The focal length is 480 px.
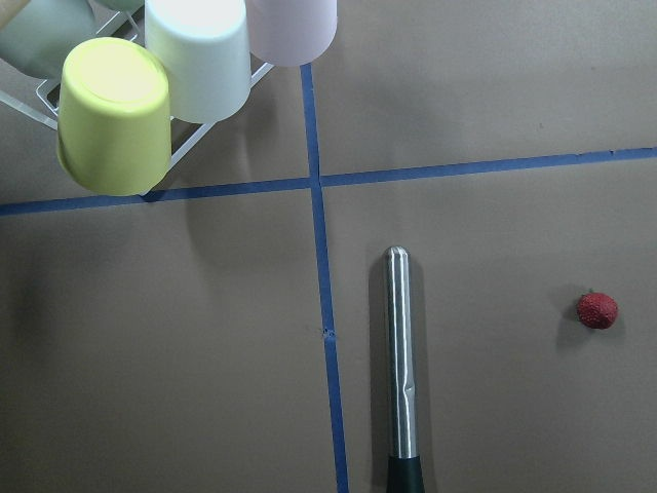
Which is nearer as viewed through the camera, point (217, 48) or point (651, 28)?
point (217, 48)

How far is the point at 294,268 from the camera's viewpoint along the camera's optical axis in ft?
1.37

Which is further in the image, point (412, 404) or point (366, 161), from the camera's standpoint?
point (366, 161)

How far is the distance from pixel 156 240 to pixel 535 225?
33.2 cm

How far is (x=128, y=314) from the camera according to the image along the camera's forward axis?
41.4 cm

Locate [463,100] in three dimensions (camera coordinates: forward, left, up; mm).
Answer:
(427, -120, 133)

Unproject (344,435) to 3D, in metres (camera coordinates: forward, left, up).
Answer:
(0.408, -0.013, -0.159)

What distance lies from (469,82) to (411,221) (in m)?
0.14

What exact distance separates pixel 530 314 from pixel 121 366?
1.168 ft

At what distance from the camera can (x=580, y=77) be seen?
0.43m

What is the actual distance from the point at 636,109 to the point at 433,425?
33.4 centimetres

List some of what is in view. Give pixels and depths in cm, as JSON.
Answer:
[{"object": "steel muddler", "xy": [397, 354], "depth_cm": 39.4}]

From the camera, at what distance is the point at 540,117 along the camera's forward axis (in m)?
0.42

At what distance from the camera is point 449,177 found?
42.2cm

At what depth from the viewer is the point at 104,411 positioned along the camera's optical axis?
0.41 m

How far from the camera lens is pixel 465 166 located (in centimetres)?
42.3

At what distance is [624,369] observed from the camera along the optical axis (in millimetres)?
411
